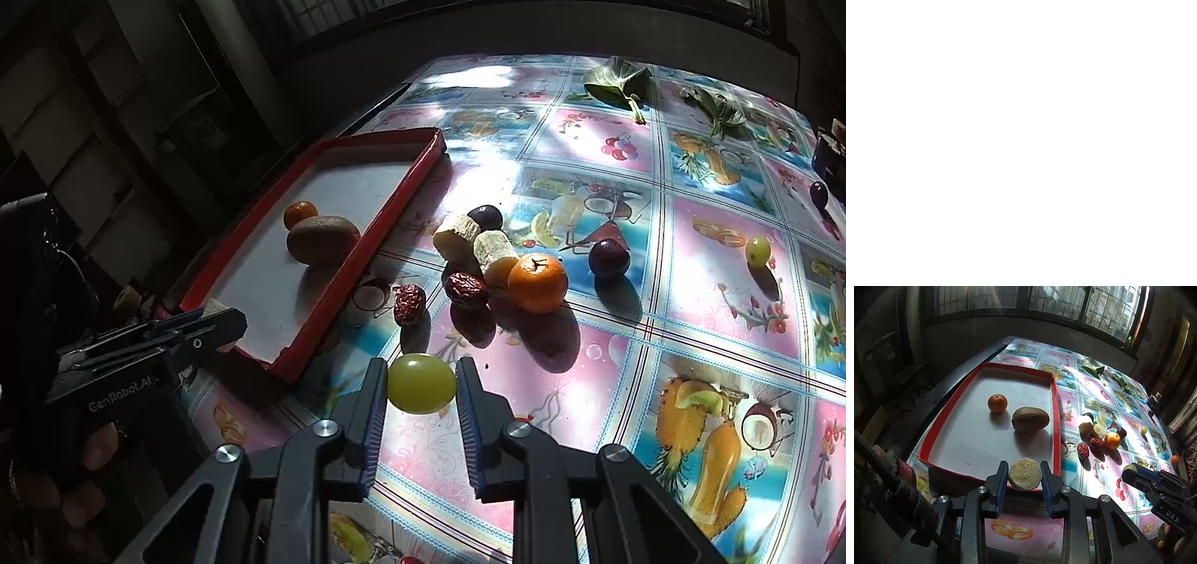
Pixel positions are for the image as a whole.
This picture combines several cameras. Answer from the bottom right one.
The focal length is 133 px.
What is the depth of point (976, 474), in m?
0.172
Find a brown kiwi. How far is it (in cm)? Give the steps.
Location: (1030, 419)
Edge pixels: (1011, 419), (1049, 419)
Size in the image = 1049 − 1011 = 38 px
Real size ≈ 6.1 cm
Distance = focal length × real size ÷ size in the image = 133 × 6.1 ÷ 38 = 21.3 cm
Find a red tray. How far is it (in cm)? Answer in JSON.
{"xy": [1056, 422], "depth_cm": 22.2}
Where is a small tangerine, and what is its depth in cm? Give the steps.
Location: (998, 403)
Edge pixels: (987, 403), (1007, 403)
Size in the image = 1007 − 987 = 20 px
Real size ≈ 3.6 cm
Distance = focal length × real size ÷ size in the image = 133 × 3.6 ÷ 20 = 23.9 cm
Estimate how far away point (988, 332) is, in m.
1.078
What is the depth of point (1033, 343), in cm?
51.6
